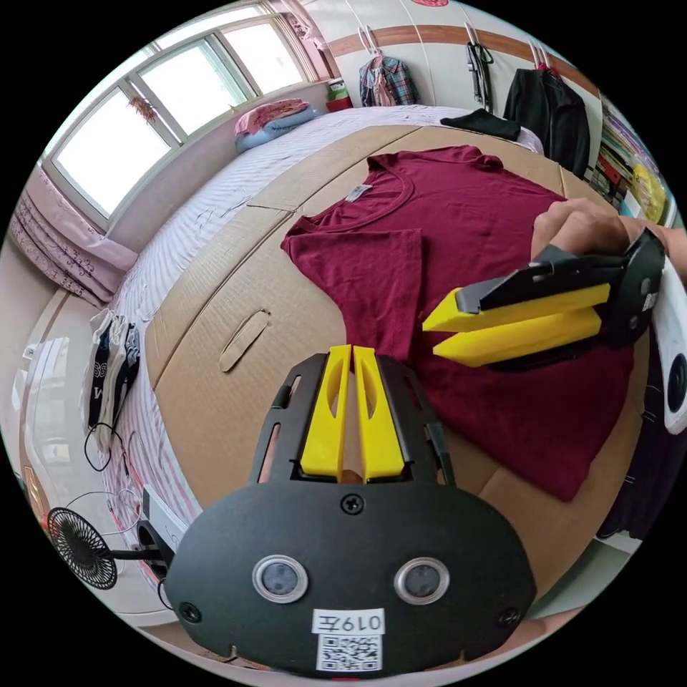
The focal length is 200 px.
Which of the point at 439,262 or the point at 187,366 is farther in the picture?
the point at 187,366

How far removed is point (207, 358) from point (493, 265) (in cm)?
56.7

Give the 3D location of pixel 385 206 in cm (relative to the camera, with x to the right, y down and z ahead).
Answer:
(8.4, -30.4, 36.7)

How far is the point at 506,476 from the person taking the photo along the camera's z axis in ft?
0.557

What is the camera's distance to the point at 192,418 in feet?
1.095

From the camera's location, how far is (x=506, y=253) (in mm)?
255

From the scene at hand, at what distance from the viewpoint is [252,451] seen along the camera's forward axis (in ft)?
0.903

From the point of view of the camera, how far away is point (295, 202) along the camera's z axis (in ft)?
1.608

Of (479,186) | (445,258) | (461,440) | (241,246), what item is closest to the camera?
(461,440)

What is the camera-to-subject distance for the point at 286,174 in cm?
61.3

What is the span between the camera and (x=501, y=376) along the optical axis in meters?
0.212

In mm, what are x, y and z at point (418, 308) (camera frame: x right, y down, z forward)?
(101, -56, 267)

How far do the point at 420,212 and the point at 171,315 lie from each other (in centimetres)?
74.5

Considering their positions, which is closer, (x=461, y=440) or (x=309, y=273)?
(x=461, y=440)

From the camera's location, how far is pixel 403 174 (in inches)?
15.59

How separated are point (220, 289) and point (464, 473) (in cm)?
60.4

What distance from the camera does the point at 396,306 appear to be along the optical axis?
10.78 inches

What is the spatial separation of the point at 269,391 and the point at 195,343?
0.269 m

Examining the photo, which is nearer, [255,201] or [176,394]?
[176,394]

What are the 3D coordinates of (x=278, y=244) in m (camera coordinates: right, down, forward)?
(-0.161, -0.247, 0.429)

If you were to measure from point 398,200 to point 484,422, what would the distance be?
438mm

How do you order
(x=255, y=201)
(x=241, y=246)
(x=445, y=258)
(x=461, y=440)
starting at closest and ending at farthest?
1. (x=461, y=440)
2. (x=445, y=258)
3. (x=241, y=246)
4. (x=255, y=201)

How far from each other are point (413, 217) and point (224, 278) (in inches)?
18.41
